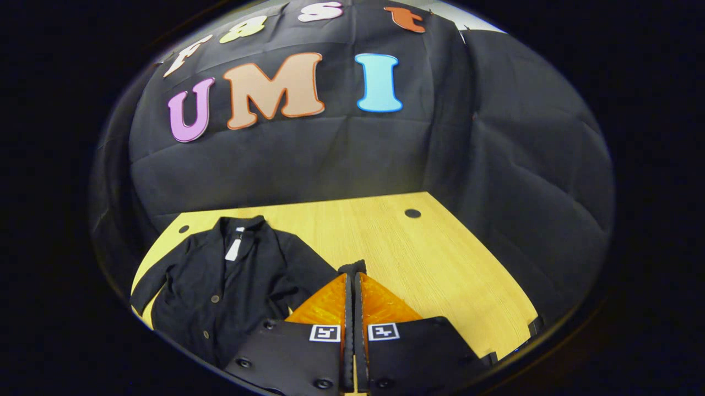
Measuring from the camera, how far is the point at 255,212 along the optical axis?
61.6 centimetres

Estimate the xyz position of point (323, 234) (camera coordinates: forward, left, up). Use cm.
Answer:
(49.5, 6.8, -5.6)

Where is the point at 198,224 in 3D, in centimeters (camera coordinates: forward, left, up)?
(52.5, 58.8, -3.7)

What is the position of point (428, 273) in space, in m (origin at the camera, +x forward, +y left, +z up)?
(0.351, -0.174, -0.141)

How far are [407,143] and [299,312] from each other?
71.4 cm

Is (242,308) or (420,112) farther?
(420,112)

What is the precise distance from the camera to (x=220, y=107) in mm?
425

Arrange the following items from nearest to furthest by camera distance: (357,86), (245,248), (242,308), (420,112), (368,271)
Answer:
(242,308) < (368,271) < (245,248) < (357,86) < (420,112)

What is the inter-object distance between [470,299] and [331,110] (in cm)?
73.2

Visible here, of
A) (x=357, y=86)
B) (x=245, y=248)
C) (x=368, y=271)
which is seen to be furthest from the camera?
(x=357, y=86)

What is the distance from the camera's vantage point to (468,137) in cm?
64.2

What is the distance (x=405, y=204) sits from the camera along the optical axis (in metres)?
0.634

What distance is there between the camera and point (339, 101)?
0.516 m

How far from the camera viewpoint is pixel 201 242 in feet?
1.419

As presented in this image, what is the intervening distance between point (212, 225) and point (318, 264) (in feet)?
1.509

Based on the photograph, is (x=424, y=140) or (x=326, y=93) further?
(x=424, y=140)

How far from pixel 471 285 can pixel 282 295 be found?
39.7cm

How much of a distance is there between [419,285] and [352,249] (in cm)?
18.9

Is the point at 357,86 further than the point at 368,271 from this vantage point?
Yes

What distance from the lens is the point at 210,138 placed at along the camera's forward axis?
0.488 m

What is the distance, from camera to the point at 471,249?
398 mm

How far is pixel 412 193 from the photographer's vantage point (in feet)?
2.448

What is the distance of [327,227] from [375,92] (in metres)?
0.561
